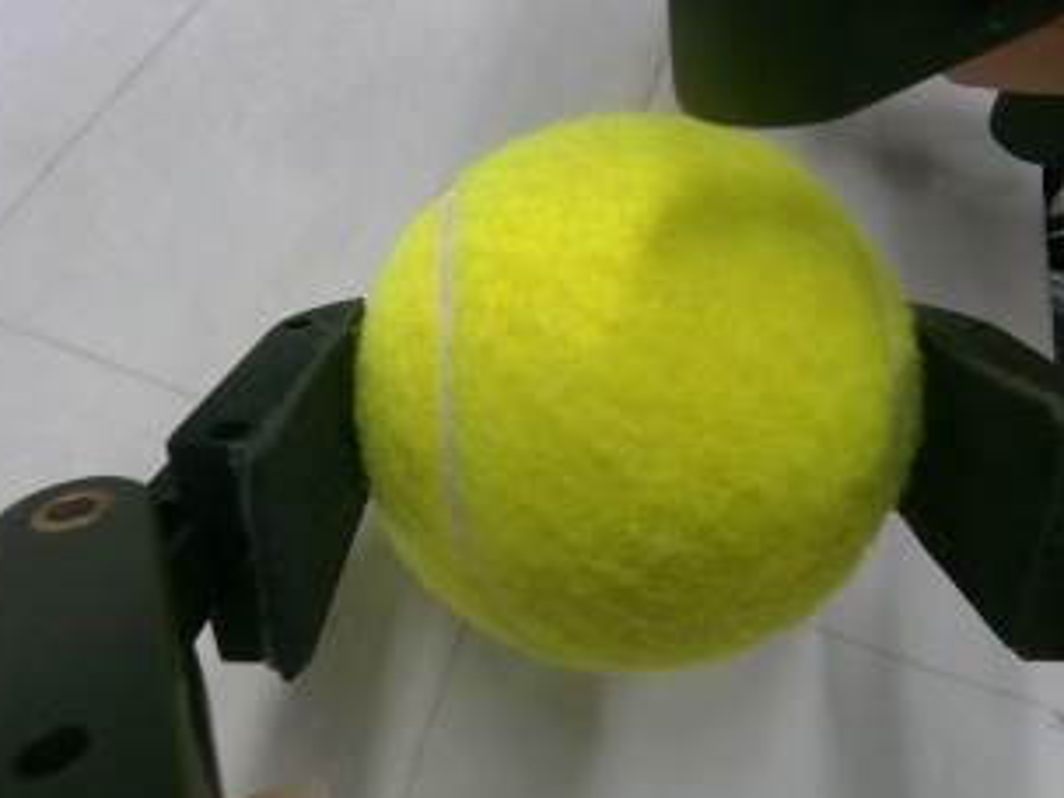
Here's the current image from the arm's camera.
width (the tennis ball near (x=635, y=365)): 5.8 cm.
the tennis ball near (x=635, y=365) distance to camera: 6.4 cm.
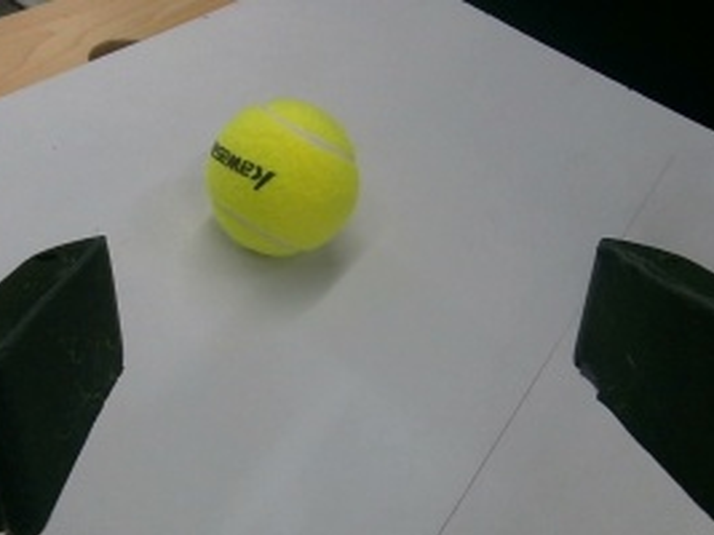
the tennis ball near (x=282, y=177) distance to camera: 22.6 cm.
